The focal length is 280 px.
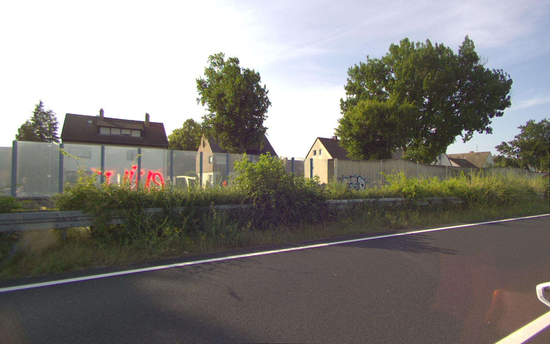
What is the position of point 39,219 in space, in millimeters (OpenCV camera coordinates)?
(-4360, 793, 5168)

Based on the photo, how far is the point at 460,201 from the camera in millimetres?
12875

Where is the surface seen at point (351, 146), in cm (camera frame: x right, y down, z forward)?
(866, -306, 3268)

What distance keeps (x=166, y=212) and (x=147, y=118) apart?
3854 centimetres

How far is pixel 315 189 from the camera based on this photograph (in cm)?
842

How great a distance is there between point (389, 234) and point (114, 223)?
6341 millimetres

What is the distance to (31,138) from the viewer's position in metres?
27.9

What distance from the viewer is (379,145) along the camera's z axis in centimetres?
3362

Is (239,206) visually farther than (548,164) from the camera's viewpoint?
No

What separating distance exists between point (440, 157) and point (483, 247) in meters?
74.8

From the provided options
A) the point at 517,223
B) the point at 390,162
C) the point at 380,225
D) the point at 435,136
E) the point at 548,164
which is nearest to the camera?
the point at 380,225

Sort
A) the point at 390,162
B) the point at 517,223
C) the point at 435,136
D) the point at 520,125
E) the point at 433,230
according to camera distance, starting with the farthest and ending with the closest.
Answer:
the point at 520,125
the point at 435,136
the point at 390,162
the point at 517,223
the point at 433,230

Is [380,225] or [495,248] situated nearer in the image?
[495,248]

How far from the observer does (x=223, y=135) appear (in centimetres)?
2648

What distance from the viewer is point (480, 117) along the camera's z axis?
34.4m

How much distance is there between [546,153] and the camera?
64291 mm

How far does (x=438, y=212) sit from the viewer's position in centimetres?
1084

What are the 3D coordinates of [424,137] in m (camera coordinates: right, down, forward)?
(22.24, -5.35, 42.58)

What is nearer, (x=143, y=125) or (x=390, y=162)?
(x=390, y=162)

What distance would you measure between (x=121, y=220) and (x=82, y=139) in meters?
34.1

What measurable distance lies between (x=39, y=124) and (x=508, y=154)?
75.9 m

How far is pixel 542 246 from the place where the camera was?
6.23m

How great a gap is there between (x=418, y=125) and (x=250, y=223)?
39.7 meters
